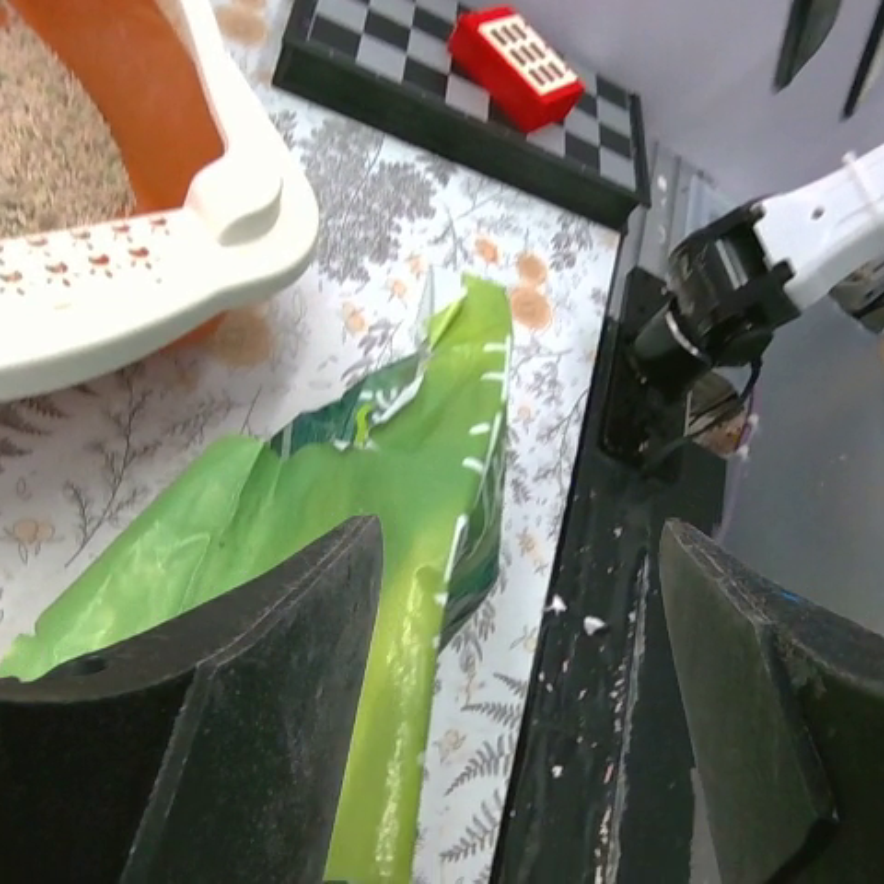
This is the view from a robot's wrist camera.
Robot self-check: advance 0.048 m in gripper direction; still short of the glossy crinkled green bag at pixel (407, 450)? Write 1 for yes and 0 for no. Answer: 1
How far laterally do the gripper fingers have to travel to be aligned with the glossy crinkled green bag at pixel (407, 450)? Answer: Something like 0.037 m left.
